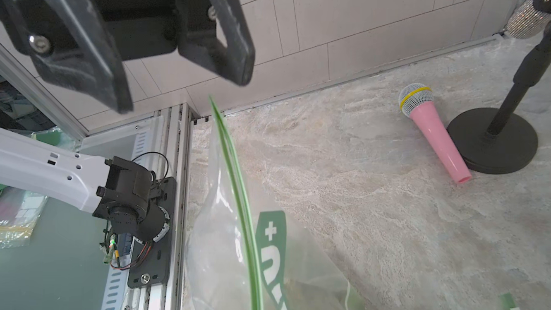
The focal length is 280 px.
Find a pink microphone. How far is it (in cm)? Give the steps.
Position in the image: (417, 107)
Opposite edges: (408, 85), (454, 180)
Apparent size = √((454 − 408)² + (180 − 85)²) = 106 px
Real size ≈ 16.6 cm
Depth = focal length × real size ÷ apparent size = 280 × 16.6 ÷ 106 = 43.8 cm
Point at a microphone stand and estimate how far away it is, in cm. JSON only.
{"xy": [494, 140], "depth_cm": 42.6}
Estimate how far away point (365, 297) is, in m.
0.377
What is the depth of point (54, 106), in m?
0.678
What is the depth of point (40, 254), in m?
0.577
